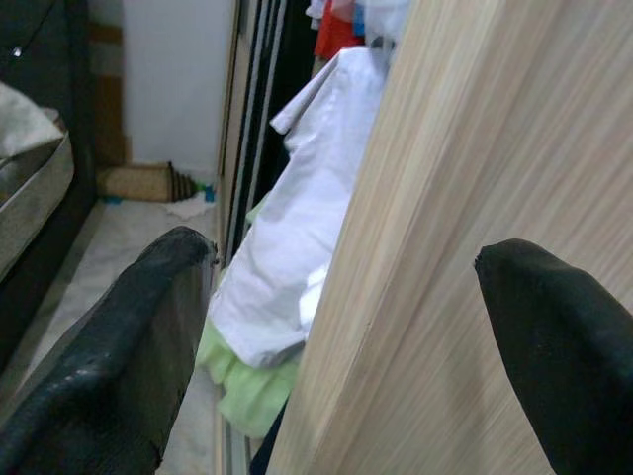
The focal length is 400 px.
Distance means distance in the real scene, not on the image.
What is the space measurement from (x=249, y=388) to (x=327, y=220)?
301 millimetres

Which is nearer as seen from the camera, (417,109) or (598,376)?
(598,376)

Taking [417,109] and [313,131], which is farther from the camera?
[313,131]

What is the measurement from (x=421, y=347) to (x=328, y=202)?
468 mm

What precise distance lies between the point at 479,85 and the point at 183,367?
8.7cm

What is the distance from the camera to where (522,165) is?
10.1 centimetres

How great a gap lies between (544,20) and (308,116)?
536 mm

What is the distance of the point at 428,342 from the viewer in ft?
0.435

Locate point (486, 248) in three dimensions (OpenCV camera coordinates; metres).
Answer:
(0.041, 0.004, 0.097)

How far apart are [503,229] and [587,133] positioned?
0.031 metres

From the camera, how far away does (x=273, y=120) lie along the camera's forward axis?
640 millimetres

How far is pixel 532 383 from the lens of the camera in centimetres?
8.0

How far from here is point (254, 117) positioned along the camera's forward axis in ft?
2.929

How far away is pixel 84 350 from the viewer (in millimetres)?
56

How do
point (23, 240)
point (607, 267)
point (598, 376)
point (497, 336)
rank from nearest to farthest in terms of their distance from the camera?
point (598, 376) < point (497, 336) < point (607, 267) < point (23, 240)

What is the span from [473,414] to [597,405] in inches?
4.32

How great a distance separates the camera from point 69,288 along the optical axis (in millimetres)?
1131

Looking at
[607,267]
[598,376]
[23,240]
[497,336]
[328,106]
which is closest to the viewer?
[598,376]

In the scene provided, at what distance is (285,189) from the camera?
615mm

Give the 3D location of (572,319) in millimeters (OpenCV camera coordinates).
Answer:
(42, 14, 66)

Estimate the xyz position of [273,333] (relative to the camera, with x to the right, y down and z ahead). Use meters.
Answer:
(-0.066, 0.154, 0.612)

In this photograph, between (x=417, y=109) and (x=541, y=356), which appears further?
(x=417, y=109)

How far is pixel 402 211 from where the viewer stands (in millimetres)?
109
